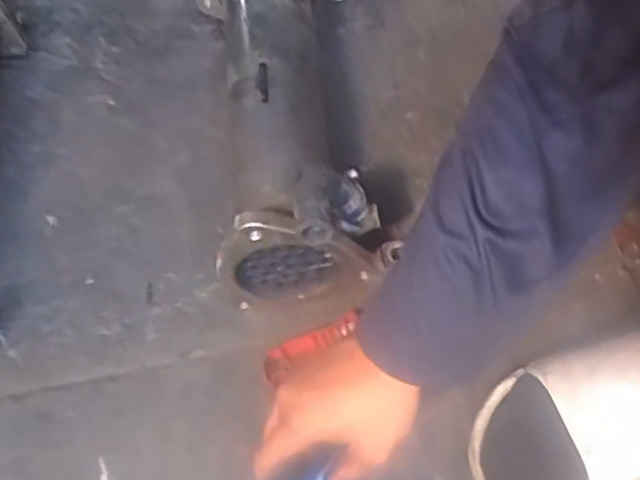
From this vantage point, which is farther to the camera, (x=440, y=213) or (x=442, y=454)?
(x=442, y=454)

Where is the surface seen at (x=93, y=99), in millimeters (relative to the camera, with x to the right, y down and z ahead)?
(-197, -121, 667)

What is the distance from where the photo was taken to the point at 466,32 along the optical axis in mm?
768

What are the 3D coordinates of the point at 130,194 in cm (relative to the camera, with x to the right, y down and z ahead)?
(-15.7, -3.6, 62.6)

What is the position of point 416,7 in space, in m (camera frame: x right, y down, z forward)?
(0.104, -0.243, 0.780)

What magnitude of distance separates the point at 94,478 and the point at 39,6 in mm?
433

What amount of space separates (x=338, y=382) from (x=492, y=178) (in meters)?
0.149

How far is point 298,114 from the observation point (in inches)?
23.48

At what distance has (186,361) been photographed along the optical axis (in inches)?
22.09

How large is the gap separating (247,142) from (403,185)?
0.539 feet

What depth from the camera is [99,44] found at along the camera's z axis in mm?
688

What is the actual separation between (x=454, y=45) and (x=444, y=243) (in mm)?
413

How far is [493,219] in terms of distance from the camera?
39.1 cm

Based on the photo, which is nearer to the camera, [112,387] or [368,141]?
[112,387]

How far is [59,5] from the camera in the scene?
0.704 m

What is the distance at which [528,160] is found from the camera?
374 millimetres

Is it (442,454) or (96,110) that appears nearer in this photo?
(442,454)

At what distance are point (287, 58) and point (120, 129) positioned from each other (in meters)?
0.162

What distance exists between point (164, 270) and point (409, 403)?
0.262 meters

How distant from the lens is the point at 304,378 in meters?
0.440

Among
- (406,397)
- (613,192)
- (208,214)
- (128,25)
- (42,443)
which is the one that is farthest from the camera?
(128,25)

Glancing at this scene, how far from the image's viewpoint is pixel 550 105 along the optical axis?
0.360 metres

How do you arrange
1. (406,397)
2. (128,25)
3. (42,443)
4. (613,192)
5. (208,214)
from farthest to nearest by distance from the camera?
1. (128,25)
2. (208,214)
3. (42,443)
4. (406,397)
5. (613,192)
